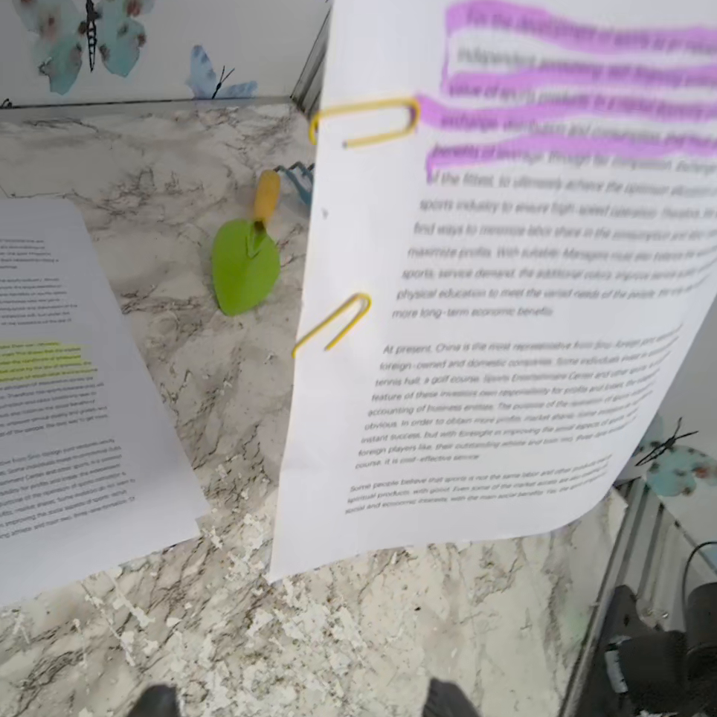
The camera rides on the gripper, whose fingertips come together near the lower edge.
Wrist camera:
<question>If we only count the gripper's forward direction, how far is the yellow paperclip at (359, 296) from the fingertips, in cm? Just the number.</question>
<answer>8.4</answer>
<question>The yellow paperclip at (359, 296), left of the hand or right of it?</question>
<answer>right</answer>
